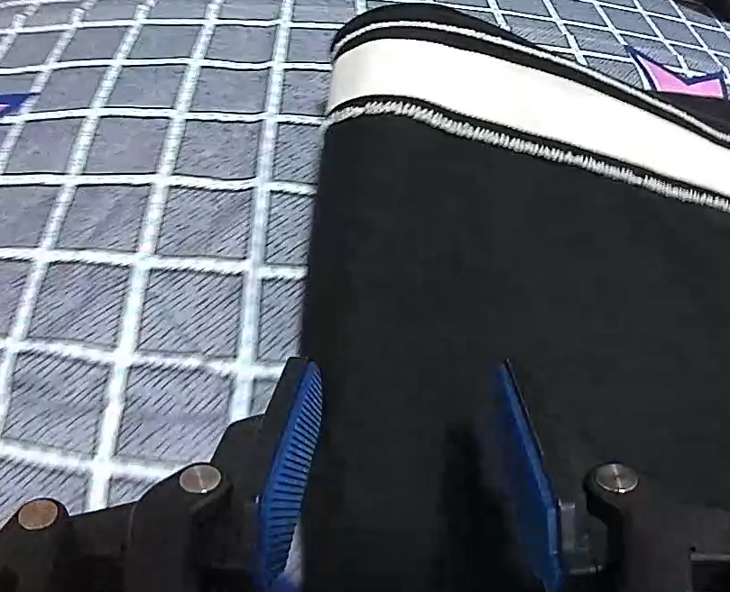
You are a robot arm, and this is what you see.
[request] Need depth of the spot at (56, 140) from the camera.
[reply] 8.5 in.
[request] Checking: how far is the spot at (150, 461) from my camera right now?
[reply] 6.0 in.
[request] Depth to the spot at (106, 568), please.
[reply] 2.6 in.
